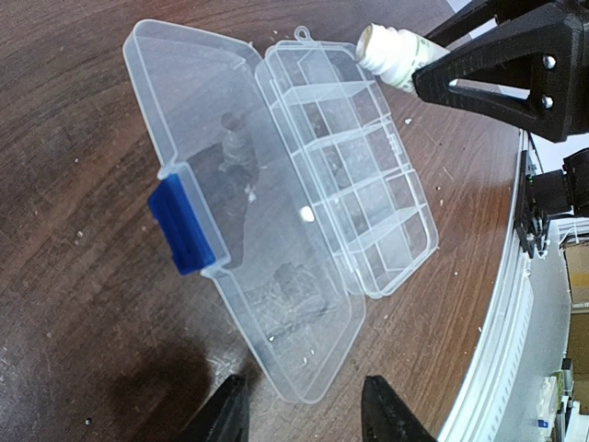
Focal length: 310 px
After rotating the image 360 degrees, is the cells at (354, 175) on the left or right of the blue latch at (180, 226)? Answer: Right.
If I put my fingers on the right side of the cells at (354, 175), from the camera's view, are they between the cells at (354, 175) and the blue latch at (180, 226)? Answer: No.
